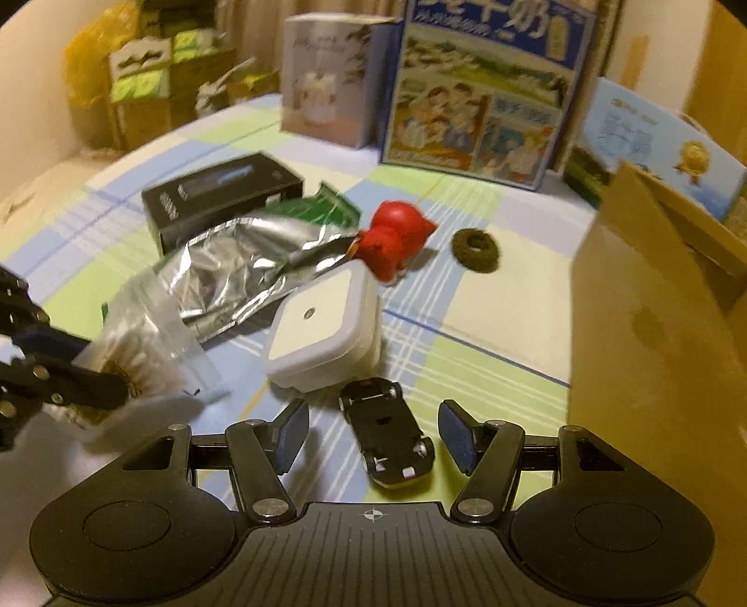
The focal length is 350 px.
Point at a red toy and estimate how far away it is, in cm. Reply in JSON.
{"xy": [398, 232], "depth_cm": 24.7}
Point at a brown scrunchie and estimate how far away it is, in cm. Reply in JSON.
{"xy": [475, 249], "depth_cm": 30.0}
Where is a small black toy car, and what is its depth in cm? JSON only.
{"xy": [398, 454], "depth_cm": 14.2}
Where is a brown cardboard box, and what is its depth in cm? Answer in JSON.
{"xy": [659, 275], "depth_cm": 12.9}
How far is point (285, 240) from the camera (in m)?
0.202
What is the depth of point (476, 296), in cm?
26.1
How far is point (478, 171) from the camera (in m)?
0.401
